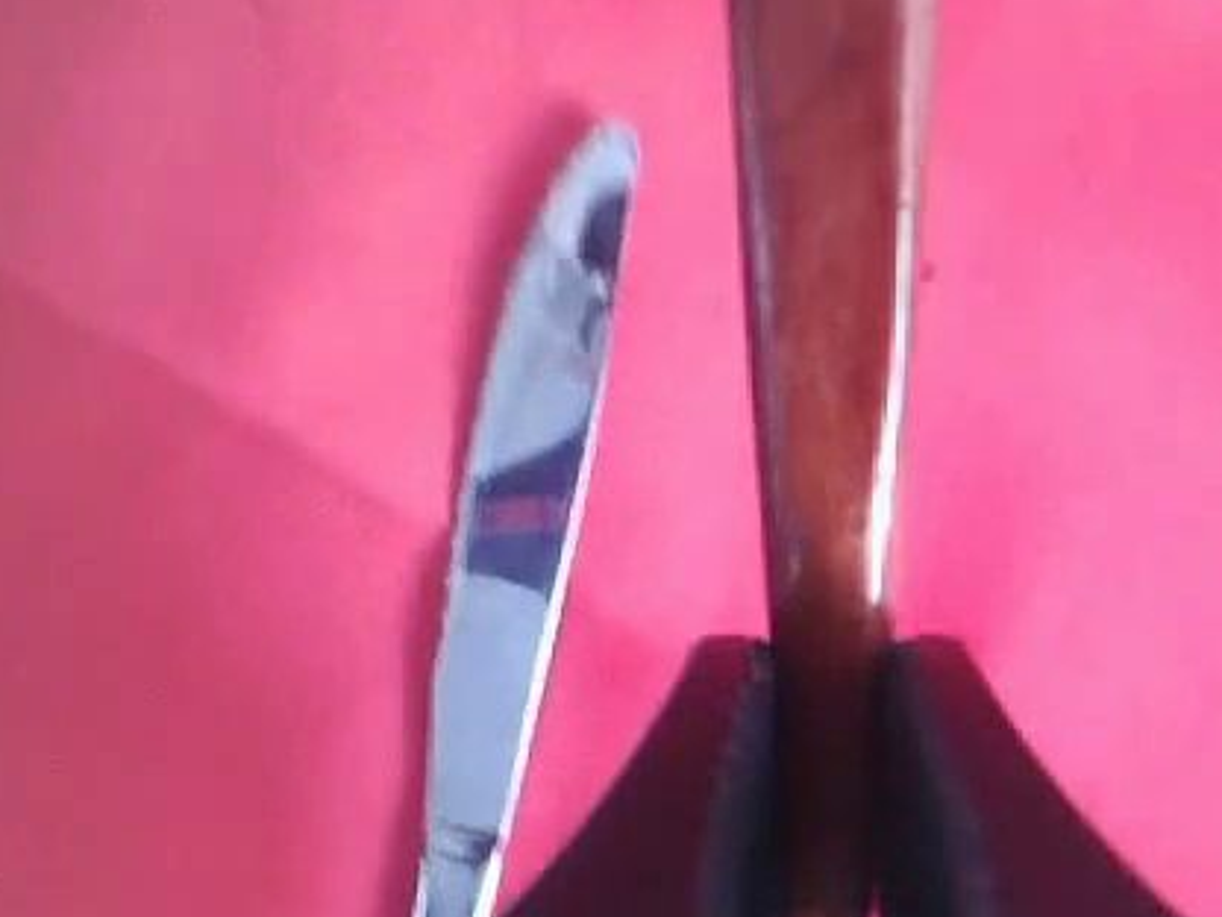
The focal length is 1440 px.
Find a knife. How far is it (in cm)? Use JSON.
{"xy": [541, 401], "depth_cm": 20.4}
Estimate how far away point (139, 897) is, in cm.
20.7
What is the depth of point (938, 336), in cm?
20.5
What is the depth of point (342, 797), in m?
0.207
